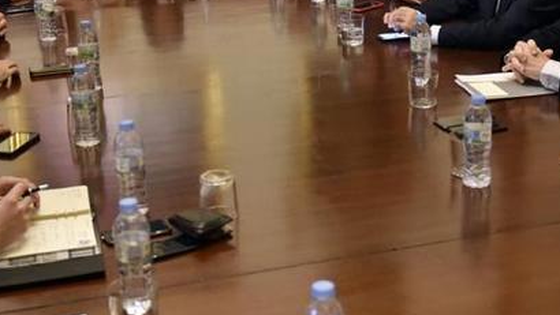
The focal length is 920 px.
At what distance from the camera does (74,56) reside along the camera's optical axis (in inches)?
123

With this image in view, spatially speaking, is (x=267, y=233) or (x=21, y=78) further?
(x=21, y=78)

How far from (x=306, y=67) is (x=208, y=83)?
0.34 meters

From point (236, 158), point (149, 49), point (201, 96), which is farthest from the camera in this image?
point (149, 49)

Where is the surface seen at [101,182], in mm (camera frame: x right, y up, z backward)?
(-410, -58, -2153)

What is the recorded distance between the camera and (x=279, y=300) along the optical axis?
160cm

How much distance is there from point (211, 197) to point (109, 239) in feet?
0.84

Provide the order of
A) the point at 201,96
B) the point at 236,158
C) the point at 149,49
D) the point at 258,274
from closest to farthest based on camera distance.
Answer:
the point at 258,274, the point at 236,158, the point at 201,96, the point at 149,49

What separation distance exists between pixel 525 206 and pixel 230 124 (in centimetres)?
91

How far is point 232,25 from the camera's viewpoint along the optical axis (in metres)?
3.66

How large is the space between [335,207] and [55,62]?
1.64 metres

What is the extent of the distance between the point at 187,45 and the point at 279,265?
1788mm

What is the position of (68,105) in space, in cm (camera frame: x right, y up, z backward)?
(-61, 15, -271)

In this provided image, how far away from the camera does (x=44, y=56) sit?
3339 millimetres

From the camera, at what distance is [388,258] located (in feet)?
5.64

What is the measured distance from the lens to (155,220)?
1.93 metres

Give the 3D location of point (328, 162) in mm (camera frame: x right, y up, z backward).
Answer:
(118, -13, -2216)

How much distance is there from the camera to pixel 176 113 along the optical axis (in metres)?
2.62

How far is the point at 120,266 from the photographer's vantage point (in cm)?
168

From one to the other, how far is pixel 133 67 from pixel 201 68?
0.24 meters

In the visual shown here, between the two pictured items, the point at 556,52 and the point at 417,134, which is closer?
the point at 417,134

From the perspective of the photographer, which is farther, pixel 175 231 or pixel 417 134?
pixel 417 134

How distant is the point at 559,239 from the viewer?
1.75 m
